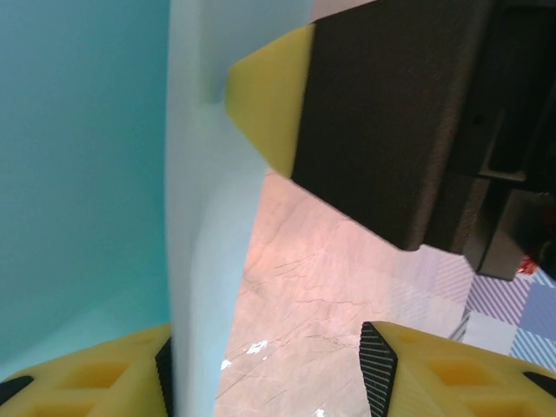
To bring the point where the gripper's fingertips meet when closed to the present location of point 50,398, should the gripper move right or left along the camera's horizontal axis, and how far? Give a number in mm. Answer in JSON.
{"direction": "left", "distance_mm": 38}

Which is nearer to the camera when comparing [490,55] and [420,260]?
[490,55]

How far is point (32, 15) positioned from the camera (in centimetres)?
7.8

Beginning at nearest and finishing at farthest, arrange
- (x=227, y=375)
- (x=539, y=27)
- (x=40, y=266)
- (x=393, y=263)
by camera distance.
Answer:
(x=539, y=27) < (x=40, y=266) < (x=227, y=375) < (x=393, y=263)

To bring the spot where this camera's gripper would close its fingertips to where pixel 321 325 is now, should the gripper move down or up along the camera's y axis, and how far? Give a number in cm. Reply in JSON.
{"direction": "down", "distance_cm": 3.9}

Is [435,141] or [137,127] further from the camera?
[137,127]

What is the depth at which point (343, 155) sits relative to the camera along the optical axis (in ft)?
0.258

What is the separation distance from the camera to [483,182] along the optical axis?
0.248ft

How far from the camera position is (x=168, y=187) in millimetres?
114

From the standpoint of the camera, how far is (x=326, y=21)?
0.072m

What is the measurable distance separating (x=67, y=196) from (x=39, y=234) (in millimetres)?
12

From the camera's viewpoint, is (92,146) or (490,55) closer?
(490,55)

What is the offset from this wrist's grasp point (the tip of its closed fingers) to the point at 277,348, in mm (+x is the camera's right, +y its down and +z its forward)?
(2, 41, 94)

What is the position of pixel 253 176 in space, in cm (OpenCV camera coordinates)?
(-0.8, -1.3, 14.0)

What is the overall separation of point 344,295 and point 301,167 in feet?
0.548

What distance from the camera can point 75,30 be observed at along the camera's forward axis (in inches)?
3.31

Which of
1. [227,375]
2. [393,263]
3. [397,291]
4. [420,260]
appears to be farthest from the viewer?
[420,260]

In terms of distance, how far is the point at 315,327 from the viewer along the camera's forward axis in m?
0.212

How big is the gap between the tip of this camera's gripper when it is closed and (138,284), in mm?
52

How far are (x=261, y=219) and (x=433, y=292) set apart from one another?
33.3 centimetres

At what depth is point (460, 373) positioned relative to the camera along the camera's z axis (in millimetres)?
70

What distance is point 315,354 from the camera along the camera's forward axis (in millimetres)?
221

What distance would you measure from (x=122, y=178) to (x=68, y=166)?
0.015m

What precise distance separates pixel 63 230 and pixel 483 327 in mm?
697

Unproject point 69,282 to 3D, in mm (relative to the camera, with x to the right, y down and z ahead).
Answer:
(-59, 21, 98)

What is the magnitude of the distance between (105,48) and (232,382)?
149mm

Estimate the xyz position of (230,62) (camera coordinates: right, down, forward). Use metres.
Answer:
(-0.015, -0.051, 0.119)
